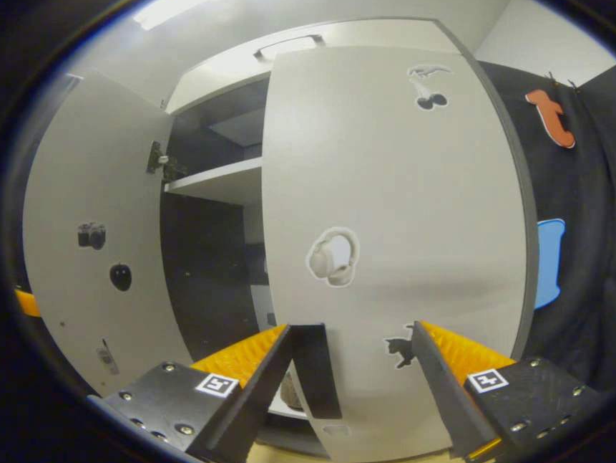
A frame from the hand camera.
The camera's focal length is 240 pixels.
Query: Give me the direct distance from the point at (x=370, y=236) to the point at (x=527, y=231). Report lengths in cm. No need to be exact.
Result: 17 cm
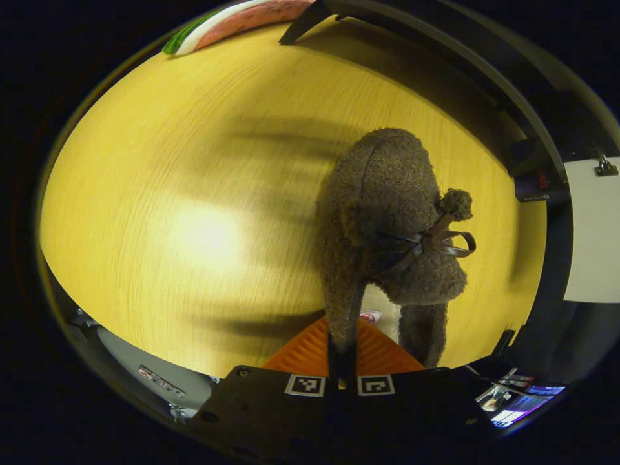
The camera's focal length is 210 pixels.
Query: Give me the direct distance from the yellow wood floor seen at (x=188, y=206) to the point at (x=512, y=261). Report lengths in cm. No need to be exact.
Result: 51 cm
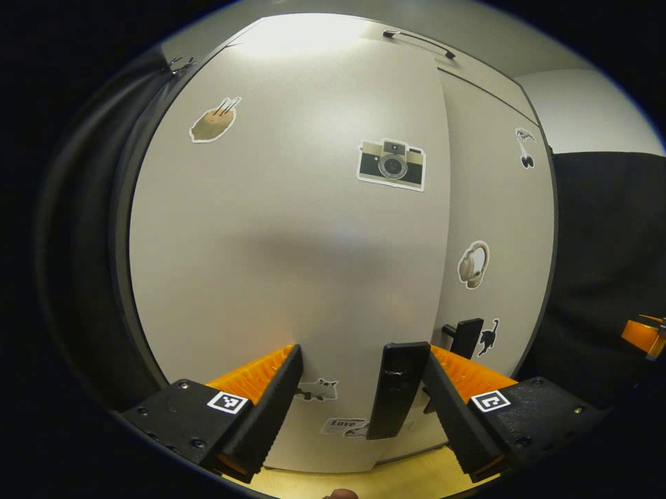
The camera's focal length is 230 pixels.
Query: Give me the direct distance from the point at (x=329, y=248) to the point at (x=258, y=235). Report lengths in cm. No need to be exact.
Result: 4 cm
